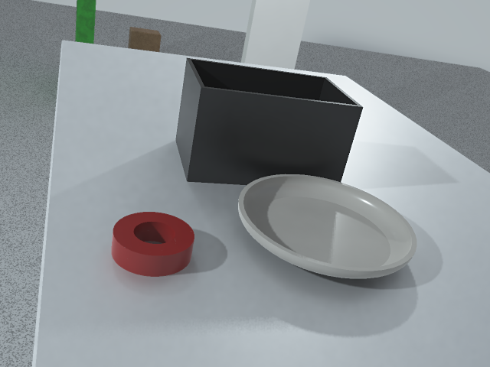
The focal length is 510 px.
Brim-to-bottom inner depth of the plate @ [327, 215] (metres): 0.017
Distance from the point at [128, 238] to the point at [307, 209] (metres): 0.197
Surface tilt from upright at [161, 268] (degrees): 0
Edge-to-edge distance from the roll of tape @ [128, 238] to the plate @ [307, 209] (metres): 0.048
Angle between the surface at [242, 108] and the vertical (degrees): 0
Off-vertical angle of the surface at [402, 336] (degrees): 90
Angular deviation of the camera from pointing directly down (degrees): 64
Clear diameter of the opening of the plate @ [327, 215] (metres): 0.160
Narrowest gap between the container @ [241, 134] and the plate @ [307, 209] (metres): 0.011
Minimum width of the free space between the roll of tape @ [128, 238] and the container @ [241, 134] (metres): 0.103
